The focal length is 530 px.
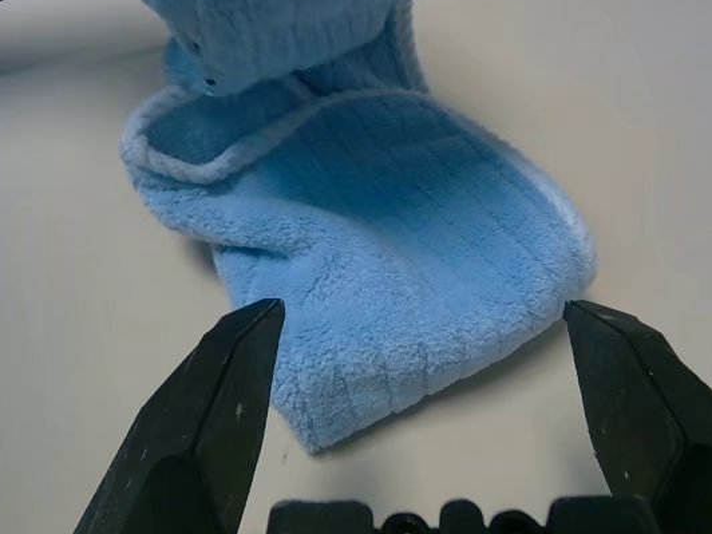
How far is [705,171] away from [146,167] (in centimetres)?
24.1

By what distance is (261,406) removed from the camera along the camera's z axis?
10.7 cm

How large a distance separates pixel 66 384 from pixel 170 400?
107mm

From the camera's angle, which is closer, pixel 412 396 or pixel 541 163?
pixel 412 396

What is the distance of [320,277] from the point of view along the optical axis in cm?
16.4

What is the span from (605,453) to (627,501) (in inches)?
1.59

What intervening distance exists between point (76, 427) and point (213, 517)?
0.100m

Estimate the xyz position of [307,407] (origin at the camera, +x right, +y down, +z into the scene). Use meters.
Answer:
(-0.014, 0.041, 0.152)

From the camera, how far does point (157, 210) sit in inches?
7.24

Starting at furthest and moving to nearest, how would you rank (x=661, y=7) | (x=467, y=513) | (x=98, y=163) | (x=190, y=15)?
(x=661, y=7) > (x=98, y=163) > (x=190, y=15) > (x=467, y=513)

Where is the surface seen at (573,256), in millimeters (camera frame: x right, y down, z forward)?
(72, -4, 174)

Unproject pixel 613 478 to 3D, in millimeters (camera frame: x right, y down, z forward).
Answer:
(46, 38, 93)

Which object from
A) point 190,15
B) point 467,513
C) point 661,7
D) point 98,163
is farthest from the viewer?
point 661,7

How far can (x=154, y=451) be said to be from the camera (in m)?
0.074

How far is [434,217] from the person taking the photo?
0.610 feet

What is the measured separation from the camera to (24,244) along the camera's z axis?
0.201 meters

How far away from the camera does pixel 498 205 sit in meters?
0.185

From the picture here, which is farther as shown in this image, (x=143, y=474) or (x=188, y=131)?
(x=188, y=131)

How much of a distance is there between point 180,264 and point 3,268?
0.063m

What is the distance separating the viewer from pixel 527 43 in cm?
29.7

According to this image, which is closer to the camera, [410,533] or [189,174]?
[410,533]

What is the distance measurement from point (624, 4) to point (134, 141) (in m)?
0.313

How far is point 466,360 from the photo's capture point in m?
0.158
